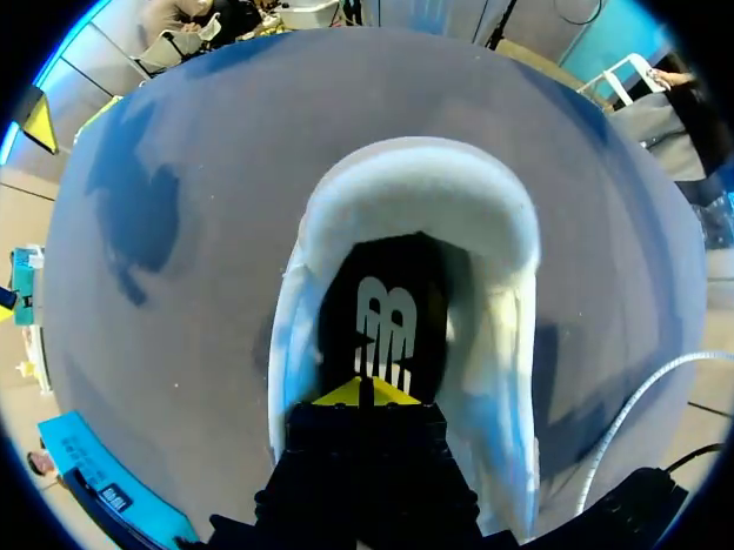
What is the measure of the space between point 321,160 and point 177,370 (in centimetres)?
20.6

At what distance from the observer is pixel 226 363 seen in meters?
0.152

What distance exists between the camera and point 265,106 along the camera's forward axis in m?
0.167

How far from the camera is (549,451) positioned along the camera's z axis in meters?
0.134

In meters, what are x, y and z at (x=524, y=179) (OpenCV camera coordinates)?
(0.120, -0.075, 0.153)

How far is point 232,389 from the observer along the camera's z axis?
150 mm

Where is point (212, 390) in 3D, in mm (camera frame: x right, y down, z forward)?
(-121, 89, 151)

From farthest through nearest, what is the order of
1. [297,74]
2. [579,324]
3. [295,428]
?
[297,74], [579,324], [295,428]

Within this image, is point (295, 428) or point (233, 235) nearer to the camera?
point (295, 428)

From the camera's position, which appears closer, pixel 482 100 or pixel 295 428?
pixel 295 428

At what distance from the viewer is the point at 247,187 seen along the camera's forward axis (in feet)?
0.528

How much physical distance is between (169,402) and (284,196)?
210 mm

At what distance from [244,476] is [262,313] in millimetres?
156

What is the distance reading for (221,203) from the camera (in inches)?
6.34

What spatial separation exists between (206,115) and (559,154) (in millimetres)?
336

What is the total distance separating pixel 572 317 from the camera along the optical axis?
144mm

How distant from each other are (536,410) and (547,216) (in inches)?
5.97

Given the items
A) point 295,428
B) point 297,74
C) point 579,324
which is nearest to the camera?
point 295,428

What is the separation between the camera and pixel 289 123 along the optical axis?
0.164 metres

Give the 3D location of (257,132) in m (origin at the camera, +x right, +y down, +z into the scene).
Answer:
(-0.090, -0.118, 0.165)

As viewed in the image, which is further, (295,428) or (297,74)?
(297,74)

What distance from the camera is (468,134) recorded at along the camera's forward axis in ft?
0.517

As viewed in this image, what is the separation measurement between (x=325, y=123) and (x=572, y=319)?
9.59 inches
